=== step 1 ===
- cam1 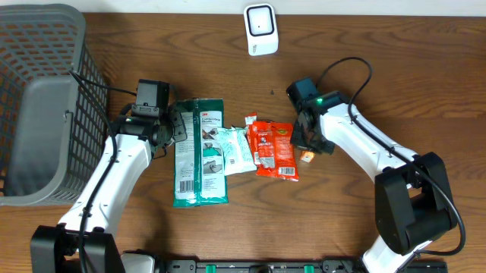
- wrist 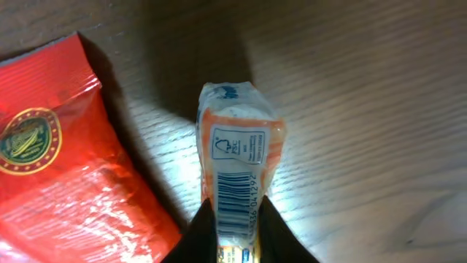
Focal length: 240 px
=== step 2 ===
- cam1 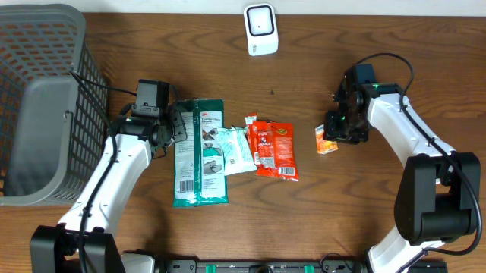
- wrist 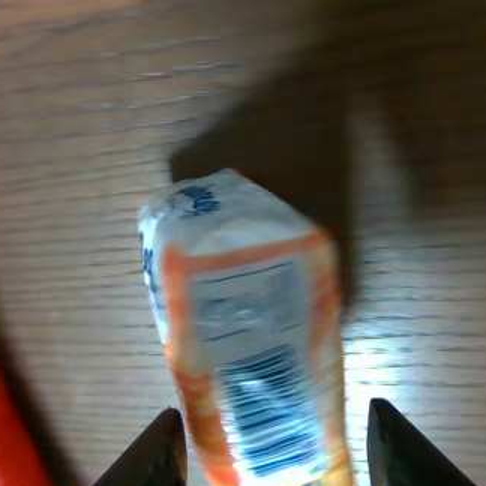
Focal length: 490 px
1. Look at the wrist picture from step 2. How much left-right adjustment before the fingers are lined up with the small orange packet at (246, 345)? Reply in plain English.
Best guess: 0.003 meters left.
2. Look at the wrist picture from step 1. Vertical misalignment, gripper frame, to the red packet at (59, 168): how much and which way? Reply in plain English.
Around 0.016 meters up, I think.
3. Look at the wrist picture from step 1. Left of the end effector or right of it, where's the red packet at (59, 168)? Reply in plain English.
From what I can see, left.
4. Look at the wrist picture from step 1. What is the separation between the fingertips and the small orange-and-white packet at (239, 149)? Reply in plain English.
0.032 meters, roughly.
